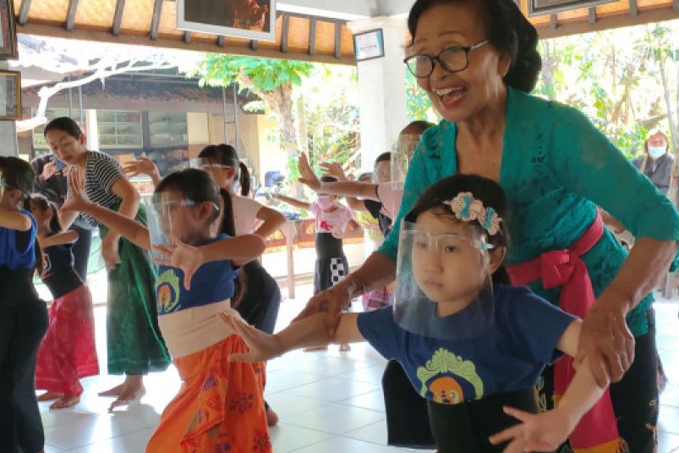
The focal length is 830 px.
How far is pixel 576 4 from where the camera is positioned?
6753mm

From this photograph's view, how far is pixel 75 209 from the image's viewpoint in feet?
9.79

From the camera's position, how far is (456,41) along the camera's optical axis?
1568mm

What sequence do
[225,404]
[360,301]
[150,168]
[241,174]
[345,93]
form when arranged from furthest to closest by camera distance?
[345,93] > [360,301] > [241,174] > [150,168] > [225,404]

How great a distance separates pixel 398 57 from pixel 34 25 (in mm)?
3403

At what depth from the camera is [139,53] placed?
12.8m

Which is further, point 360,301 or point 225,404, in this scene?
point 360,301

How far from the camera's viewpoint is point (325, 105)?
49.5 feet

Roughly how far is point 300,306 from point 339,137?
758 cm

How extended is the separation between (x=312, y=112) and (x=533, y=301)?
1404cm

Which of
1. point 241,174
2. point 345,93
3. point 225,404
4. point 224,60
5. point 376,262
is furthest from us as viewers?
point 345,93

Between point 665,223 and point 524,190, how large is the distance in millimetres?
291

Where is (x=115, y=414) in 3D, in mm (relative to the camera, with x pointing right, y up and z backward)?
(-1204, -1010, -4478)

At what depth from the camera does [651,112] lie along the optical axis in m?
12.5

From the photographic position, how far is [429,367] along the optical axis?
1554 millimetres

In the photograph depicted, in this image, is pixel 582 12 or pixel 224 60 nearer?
pixel 582 12

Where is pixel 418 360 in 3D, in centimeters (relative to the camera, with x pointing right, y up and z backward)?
(15, -25, -157)

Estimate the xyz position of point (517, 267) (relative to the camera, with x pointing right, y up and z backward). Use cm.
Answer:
(35, -8, -162)

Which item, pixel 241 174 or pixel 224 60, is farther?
pixel 224 60

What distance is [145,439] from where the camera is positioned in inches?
157

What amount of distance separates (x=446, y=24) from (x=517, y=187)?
338 millimetres

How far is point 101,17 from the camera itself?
733 centimetres

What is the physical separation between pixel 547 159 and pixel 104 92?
12.2 metres
